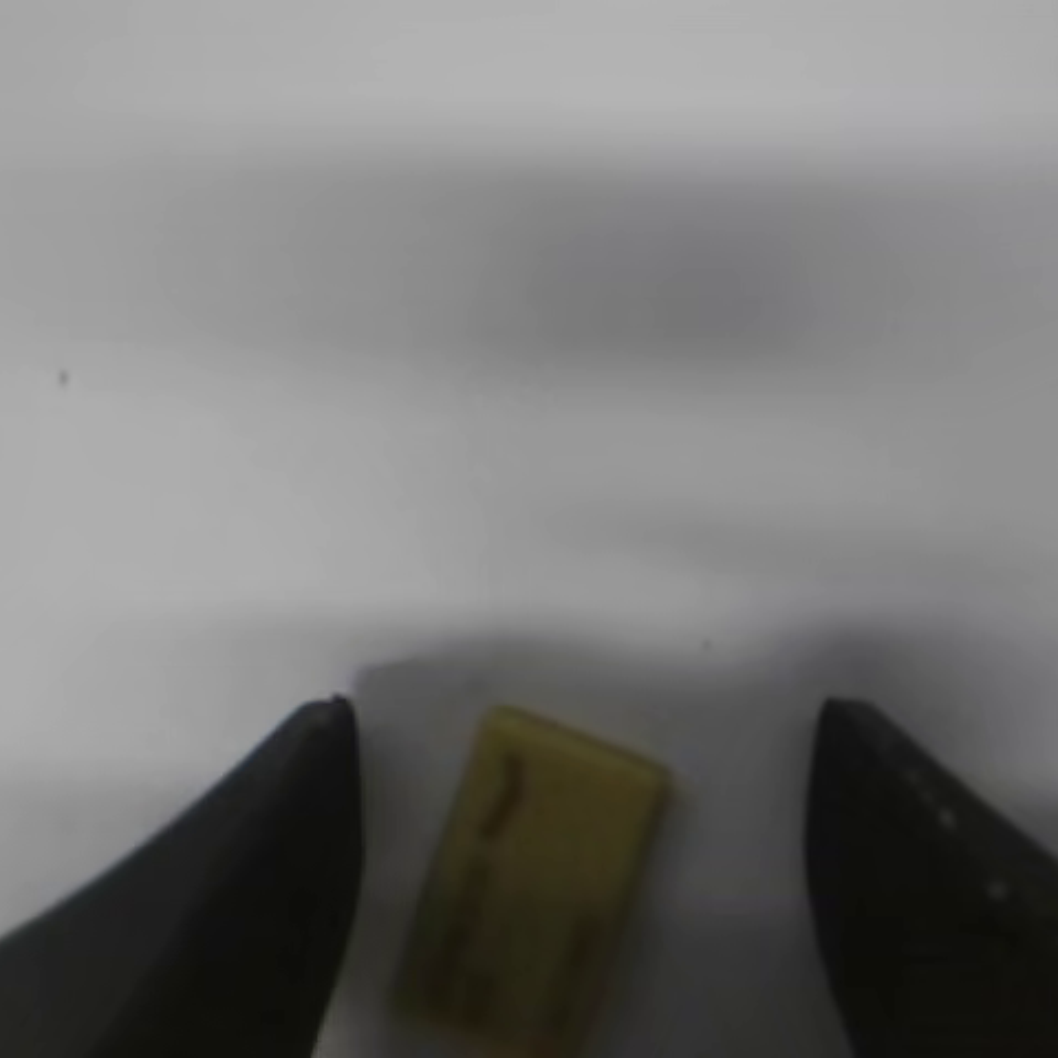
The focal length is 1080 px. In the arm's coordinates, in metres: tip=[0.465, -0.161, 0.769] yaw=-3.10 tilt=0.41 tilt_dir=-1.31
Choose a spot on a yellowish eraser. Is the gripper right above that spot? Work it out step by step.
Yellowish eraser: at (532, 900)
Going straight down, the gripper lands at: (579, 772)
Gap right in the image ≈ -0.005 m
Gap up in the image ≈ -0.013 m
Image right, in the arm's axes = (cos(yaw), sin(yaw)) = (cos(-3.10), sin(-3.10)) = (-0.999, -0.042)
Image up, in the arm's axes = (-sin(yaw), cos(yaw)) = (0.042, -0.999)
Move = gap right × image right + gap up × image up = -0.005 × (-0.999, -0.042) + (-0.013) × (0.042, -0.999) = (0.004, 0.013) m
Target = tip + move = (0.465, -0.161) + (0.004, 0.013) = (0.469, -0.148) m
Distance to move = √(0.004² + 0.013²) = 0.014 m
Lined up (within 0.02 m)? 0.014 < 0.02, so yes
